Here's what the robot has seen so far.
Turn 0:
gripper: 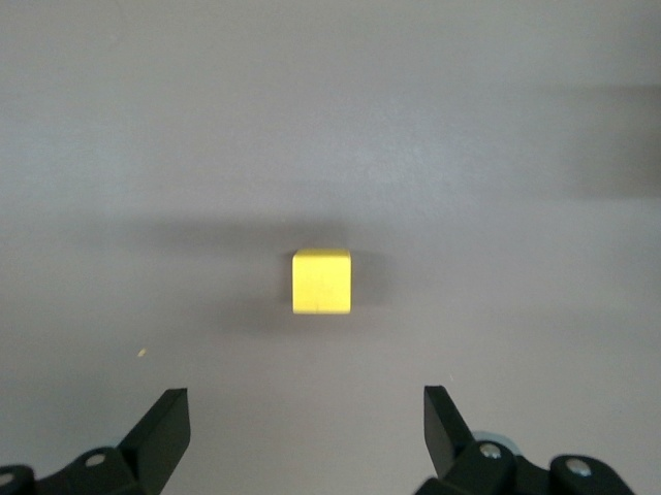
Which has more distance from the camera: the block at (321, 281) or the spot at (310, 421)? The spot at (310, 421)
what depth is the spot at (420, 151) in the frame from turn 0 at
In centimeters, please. Around 37.3 centimeters
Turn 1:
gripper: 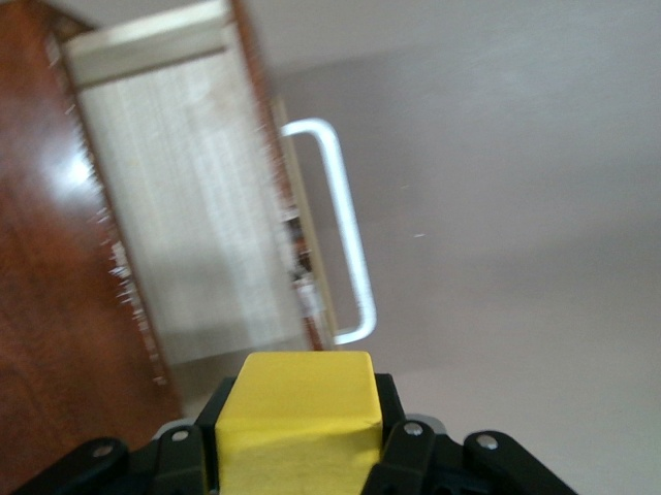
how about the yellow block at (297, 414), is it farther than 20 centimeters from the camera No
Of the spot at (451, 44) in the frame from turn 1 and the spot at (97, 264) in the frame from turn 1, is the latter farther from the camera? No
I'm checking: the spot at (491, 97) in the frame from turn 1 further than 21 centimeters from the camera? Yes
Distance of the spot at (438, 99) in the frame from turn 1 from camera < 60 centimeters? Yes
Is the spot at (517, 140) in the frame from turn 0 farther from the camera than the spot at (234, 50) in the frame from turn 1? Yes
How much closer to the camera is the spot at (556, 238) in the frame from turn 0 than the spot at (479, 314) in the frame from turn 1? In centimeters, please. 7.2 centimeters
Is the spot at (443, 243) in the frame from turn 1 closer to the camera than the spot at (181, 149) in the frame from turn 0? No
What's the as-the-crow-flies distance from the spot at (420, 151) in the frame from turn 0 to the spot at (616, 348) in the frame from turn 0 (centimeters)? Around 27.4 centimeters
